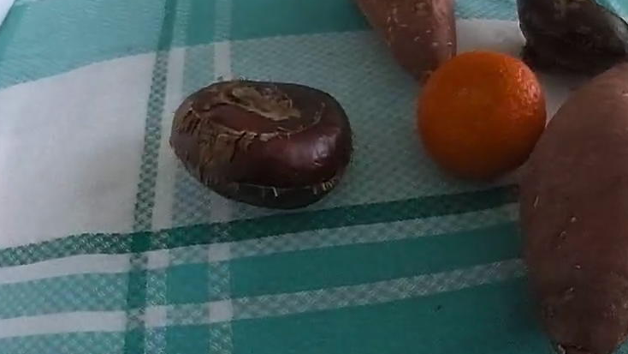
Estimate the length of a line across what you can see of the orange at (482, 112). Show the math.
Real size ≈ 3.4 cm
Edges: (482, 51), (482, 181)
Size in the image = 181 - 51 = 130 px
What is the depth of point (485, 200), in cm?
13.9
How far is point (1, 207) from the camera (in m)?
0.138
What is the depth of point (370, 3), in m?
0.161
